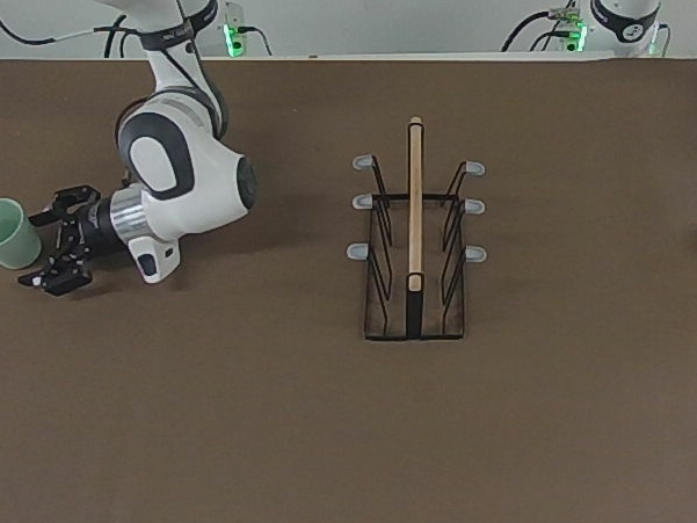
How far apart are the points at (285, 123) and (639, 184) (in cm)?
57.0
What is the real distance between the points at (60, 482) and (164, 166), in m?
0.388
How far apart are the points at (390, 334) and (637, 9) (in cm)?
75.1
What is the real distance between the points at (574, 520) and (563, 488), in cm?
3.6
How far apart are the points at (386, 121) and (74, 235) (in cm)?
49.7
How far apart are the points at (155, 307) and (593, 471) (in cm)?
60.1
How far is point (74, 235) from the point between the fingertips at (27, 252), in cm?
8.9
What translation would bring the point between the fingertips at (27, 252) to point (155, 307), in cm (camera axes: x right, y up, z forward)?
18.4, -7.4, -1.8
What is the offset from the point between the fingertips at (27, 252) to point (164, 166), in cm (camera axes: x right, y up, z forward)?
23.5, 11.2, -13.4
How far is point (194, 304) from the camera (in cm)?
96.7
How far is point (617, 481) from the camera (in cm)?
84.5
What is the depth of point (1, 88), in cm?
118.9
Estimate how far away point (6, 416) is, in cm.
87.5
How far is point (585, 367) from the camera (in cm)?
92.7
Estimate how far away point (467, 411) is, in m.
0.889
